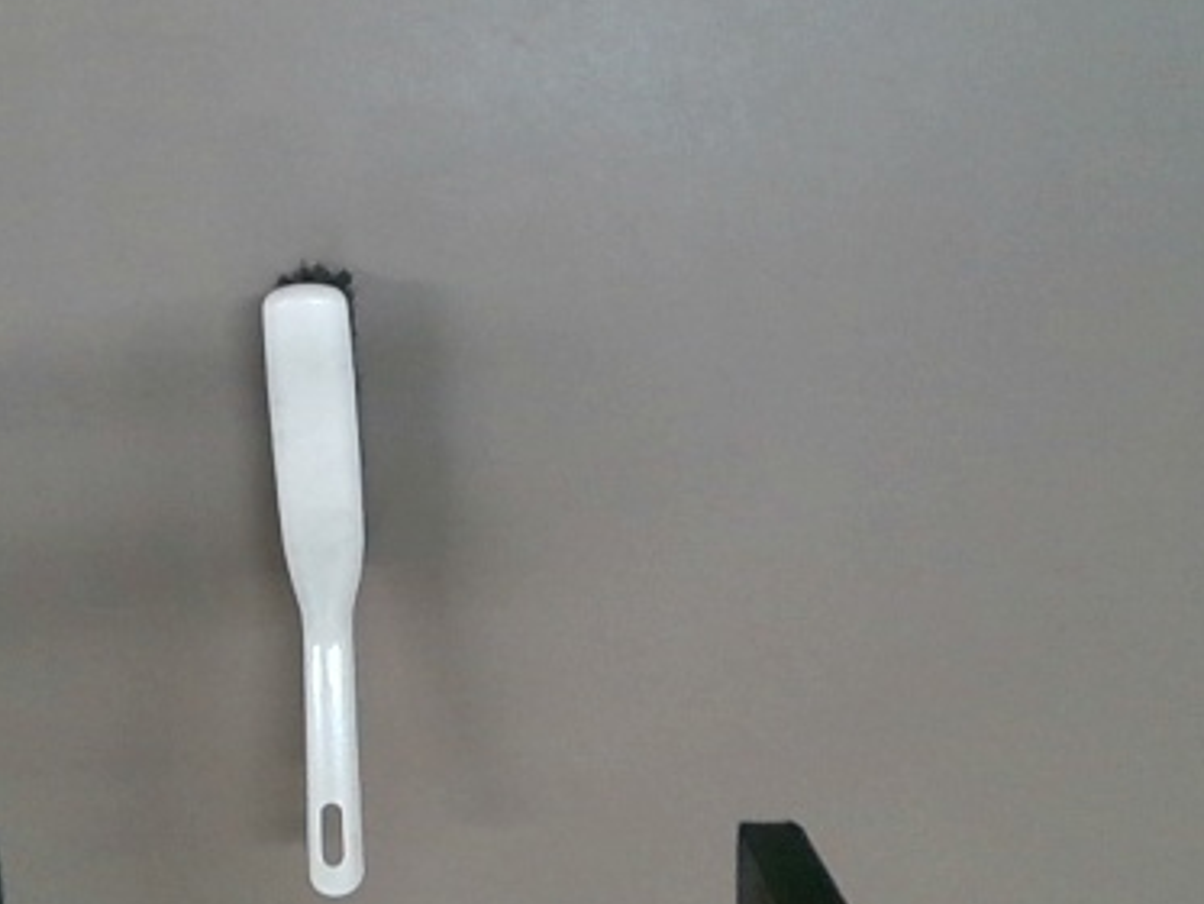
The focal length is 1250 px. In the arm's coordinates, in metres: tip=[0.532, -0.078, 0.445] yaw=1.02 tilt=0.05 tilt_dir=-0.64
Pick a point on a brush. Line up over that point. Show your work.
Brush: pixel (311, 389)
Going straight down, the gripper lands at: (426, 365)
Gap right in the image ≈ -0.050 m
Gap up in the image ≈ -0.004 m
Image right, in the arm's axes = (cos(yaw), sin(yaw)) = (cos(1.02), sin(1.02)) = (0.523, 0.852)
Image up, in the arm's axes = (-sin(yaw), cos(yaw)) = (-0.852, 0.523)
Move = gap right × image right + gap up × image up = -0.050 × (0.523, 0.852) + (-0.004) × (-0.852, 0.523) = (-0.023, -0.045) m
Goal = tip + move = (0.532, -0.078) + (-0.023, -0.045) = (0.509, -0.123) m
Distance to move = √((-0.023)² + (-0.045)²) = 0.051 m
Lined up already (within 0.02 m)? 0.051 ≥ 0.02, so no
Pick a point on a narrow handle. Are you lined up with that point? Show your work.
Narrow handle: pixel (334, 695)
Going straight down, the gripper lands at: (426, 365)
Gap right in the image ≈ -0.046 m
Gap up in the image ≈ -0.155 m
Image right, in the arm's axes = (cos(yaw), sin(yaw)) = (cos(1.02), sin(1.02)) = (0.523, 0.852)
Image up, in the arm's axes = (-sin(yaw), cos(yaw)) = (-0.852, 0.523)
Move = gap right × image right + gap up × image up = -0.046 × (0.523, 0.852) + (-0.155) × (-0.852, 0.523) = (0.108, -0.120) m
Goal = tip + move = (0.532, -0.078) + (0.108, -0.120) = (0.640, -0.198) m
Distance to move = √(0.108² + (-0.120)²) = 0.161 m
Lined up (within 0.02 m)? 0.161 ≥ 0.02, so no
